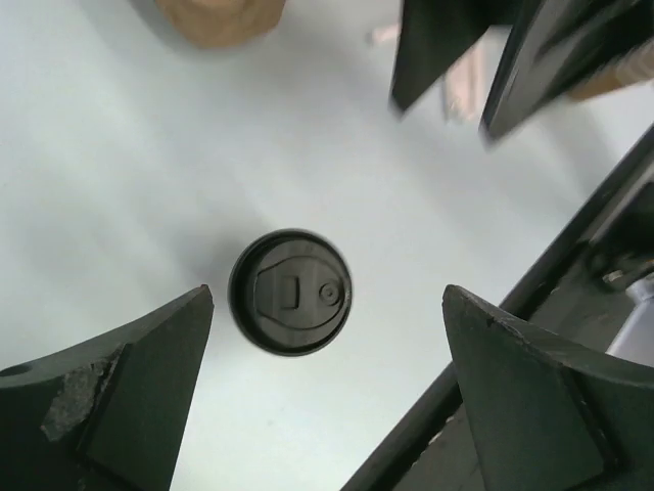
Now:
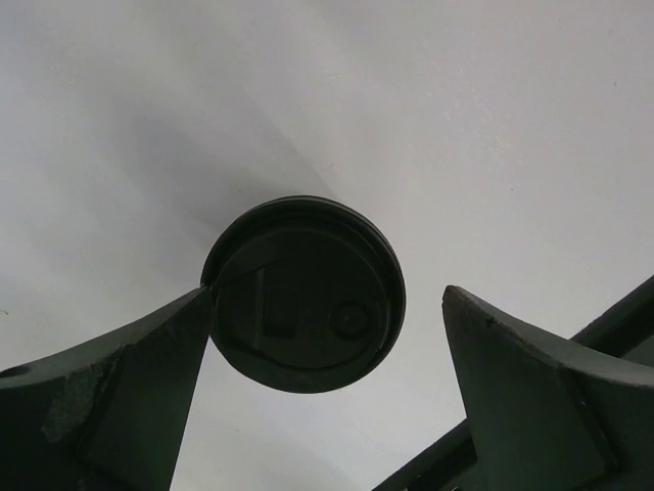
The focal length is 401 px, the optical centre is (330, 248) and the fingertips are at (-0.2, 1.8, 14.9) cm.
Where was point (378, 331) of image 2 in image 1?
[344, 299]
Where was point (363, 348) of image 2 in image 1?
[338, 310]
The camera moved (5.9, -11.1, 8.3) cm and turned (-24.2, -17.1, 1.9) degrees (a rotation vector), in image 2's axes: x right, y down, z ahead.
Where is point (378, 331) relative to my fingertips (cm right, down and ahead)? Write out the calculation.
Match in image 1: (344, 299)
Lens distortion: small
Without the rotation = (344, 299) rotated by (24.2, 17.1, -1.9) degrees = (473, 120)
Shift in y = 120 - 331 = -211 px
Pixels from centre = 120 - 248 = -128 px
Depth = (focal length * move down - pixels from centre * move ahead) / shift = (401 * (-11.1) - (-128) * 8.3) / (-211) = (-4451.1 - (-1062.4)) / (-211) = -3388.7 / (-211) = 16.1 cm
Right of the camera = (x - centre x) * depth / focal length = (378 - 330) * 16.1 / 401 = 1.9 cm
Down from the camera = (y - centre y) * depth / focal length = (331 - 248) * 16.1 / 401 = 3.3 cm
From the fingertips = (right, down, depth) - fingertips = (1.9, 3.3, 16.1) - (-0.2, 1.8, 14.9) = (2.1, 1.5, 1.2) cm
Between the fingers? no
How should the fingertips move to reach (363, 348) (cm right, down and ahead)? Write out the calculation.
Match in image 1: (338, 310)
Lens distortion: small
Without the rotation = (338, 310) rotated by (24.2, 17.1, -1.9) degrees = (465, 132)
Shift in y = 132 - 348 = -216 px
Pixels from centre = 132 - 248 = -116 px
Depth = (focal length * move down - pixels from centre * move ahead) / shift = (401 * (-11.1) - (-116) * 8.3) / (-216) = (-4451.1 - (-962.8)) / (-216) = -3488.3 / (-216) = 16.1 cm
Right of the camera = (x - centre x) * depth / focal length = (363 - 330) * 16.1 / 401 = 1.3 cm
Down from the camera = (y - centre y) * depth / focal length = (348 - 248) * 16.1 / 401 = 4.0 cm
From the fingertips = (right, down, depth) - fingertips = (1.3, 4.0, 16.1) - (-0.2, 1.8, 14.9) = (1.5, 2.2, 1.2) cm
Between the fingers? no
